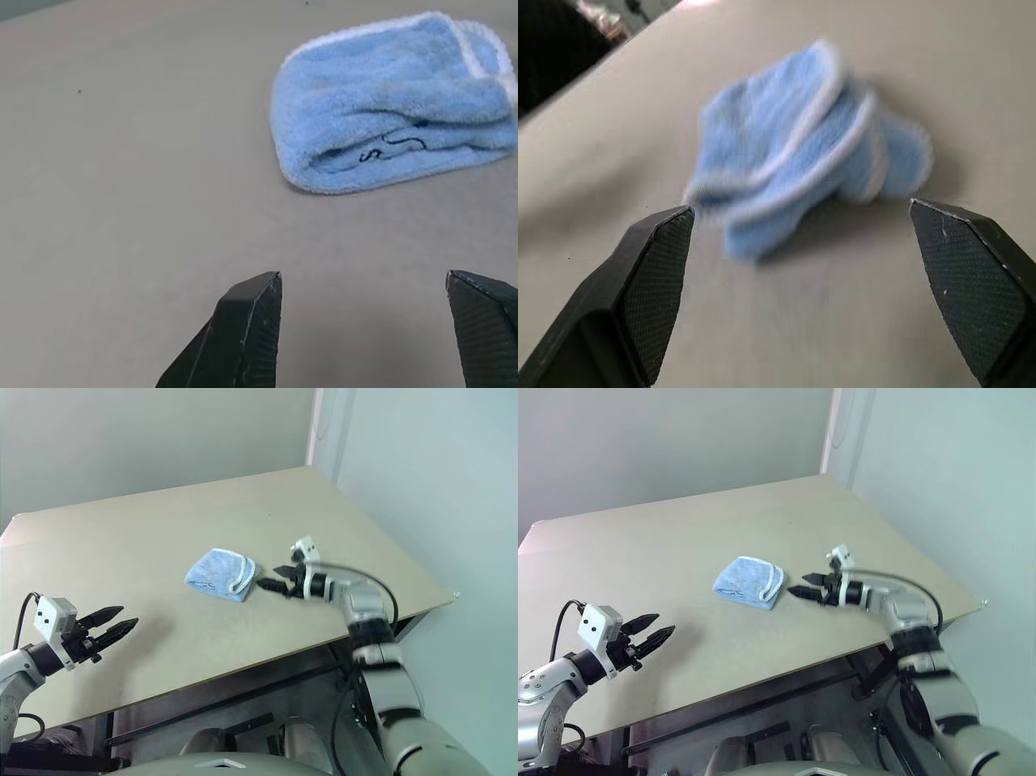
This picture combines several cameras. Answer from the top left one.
Side to side, the width of the towel located at (394, 101) is about 13.3cm.
